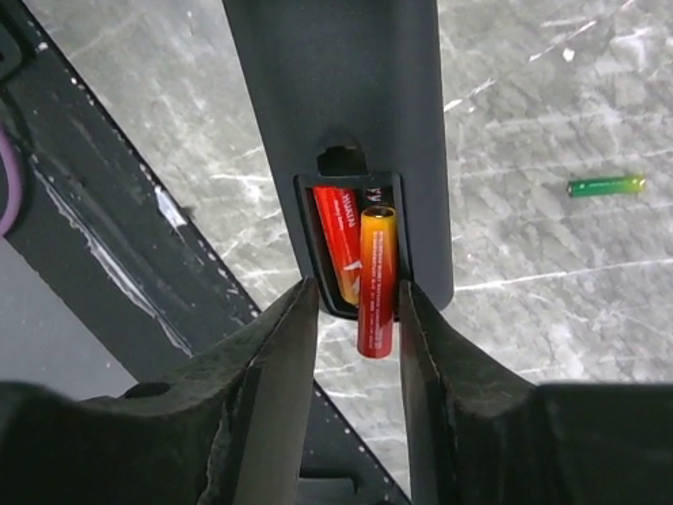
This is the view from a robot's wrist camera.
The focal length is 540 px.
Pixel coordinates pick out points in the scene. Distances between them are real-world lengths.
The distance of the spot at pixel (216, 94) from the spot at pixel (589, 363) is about 312 mm.
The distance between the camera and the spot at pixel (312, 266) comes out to 153 mm.
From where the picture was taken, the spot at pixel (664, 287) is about 340 mm away.
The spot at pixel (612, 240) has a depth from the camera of 331 mm.
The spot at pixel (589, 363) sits 373 mm from the camera.
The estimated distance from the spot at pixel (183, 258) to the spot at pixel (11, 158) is 122 mm.
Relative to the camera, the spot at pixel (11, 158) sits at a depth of 346 mm.
